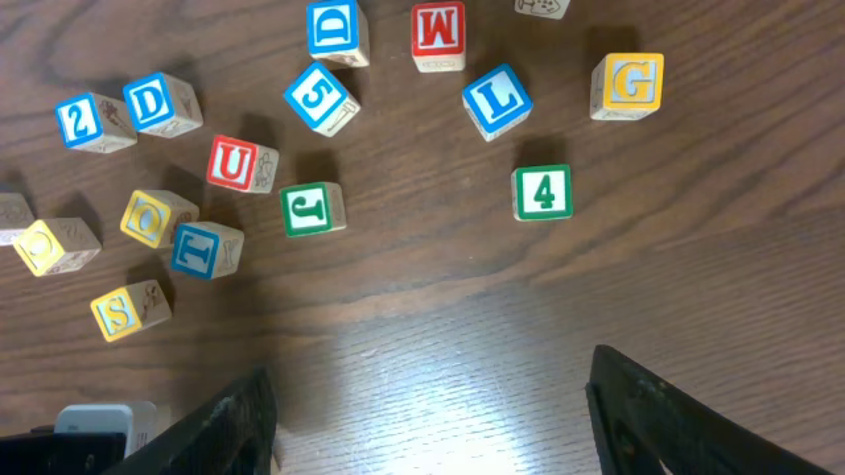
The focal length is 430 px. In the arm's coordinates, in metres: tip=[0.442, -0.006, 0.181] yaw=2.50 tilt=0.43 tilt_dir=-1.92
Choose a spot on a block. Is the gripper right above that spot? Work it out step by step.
Block: pixel (497, 100)
Spot straight below the gripper: (457, 285)
Error right in the picture ≈ 0.024 m
Error up in the picture ≈ 0.109 m
Picture right, in the arm's axes = (cos(yaw), sin(yaw)) = (cos(2.50), sin(2.50)) = (-0.801, 0.598)
Picture up, in the arm's axes = (-sin(yaw), cos(yaw)) = (-0.598, -0.801)
Move = error right × picture right + error up × picture up = 0.024 × (-0.801, 0.598) + 0.109 × (-0.598, -0.801) = (-0.084, -0.073) m
Target = tip + move = (0.442, -0.006) + (-0.084, -0.073) = (0.358, -0.079) m
Length of the move = √((-0.084)² + (-0.073)²) = 0.111 m
Lined up (within 0.02 m)? 0.111 ≥ 0.02, so no
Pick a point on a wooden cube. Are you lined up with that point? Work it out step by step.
Wooden cube: pixel (57, 244)
Spot straight below the gripper: (457, 285)
Error right in the picture ≈ -0.265 m
Error up in the picture ≈ 0.024 m
Picture right, in the arm's axes = (cos(yaw), sin(yaw)) = (cos(2.50), sin(2.50)) = (-0.801, 0.598)
Picture up, in the arm's axes = (-sin(yaw), cos(yaw)) = (-0.598, -0.801)
Move = error right × picture right + error up × picture up = -0.265 × (-0.801, 0.598) + 0.024 × (-0.598, -0.801) = (0.198, -0.178) m
Target = tip + move = (0.442, -0.006) + (0.198, -0.178) = (0.640, -0.184) m
Length of the move = √(0.198² + (-0.178)²) = 0.266 m
Lined up (within 0.02 m)? 0.266 ≥ 0.02, so no
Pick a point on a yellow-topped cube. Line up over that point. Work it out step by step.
Yellow-topped cube: pixel (160, 210)
Spot straight below the gripper: (457, 285)
Error right in the picture ≈ -0.189 m
Error up in the picture ≈ 0.047 m
Picture right, in the arm's axes = (cos(yaw), sin(yaw)) = (cos(2.50), sin(2.50)) = (-0.801, 0.598)
Picture up, in the arm's axes = (-sin(yaw), cos(yaw)) = (-0.598, -0.801)
Move = error right × picture right + error up × picture up = -0.189 × (-0.801, 0.598) + 0.047 × (-0.598, -0.801) = (0.123, -0.151) m
Target = tip + move = (0.442, -0.006) + (0.123, -0.151) = (0.565, -0.157) m
Length of the move = √(0.123² + (-0.151)²) = 0.195 m
Lined up before moving (within 0.02 m)? 0.195 ≥ 0.02, so no
